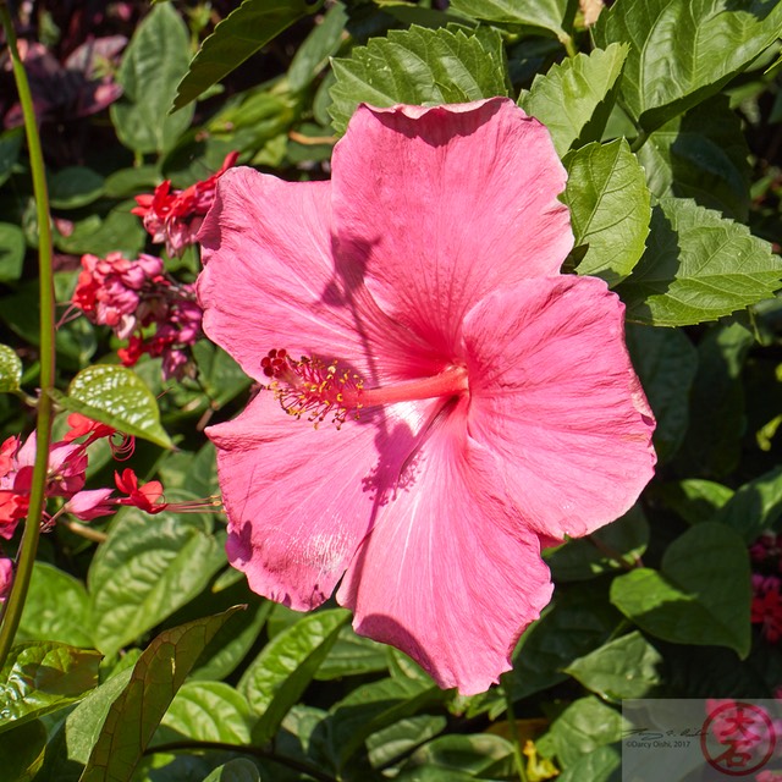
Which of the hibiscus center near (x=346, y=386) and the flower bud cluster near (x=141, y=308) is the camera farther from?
The flower bud cluster.
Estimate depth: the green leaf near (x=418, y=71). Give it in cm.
39.0 centimeters.
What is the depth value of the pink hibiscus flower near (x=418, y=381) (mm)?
391 millimeters.
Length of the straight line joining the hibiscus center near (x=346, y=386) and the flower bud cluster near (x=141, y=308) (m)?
0.100 meters.
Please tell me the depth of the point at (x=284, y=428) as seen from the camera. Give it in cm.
38.9 centimeters.
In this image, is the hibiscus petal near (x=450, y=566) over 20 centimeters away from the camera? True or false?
True.
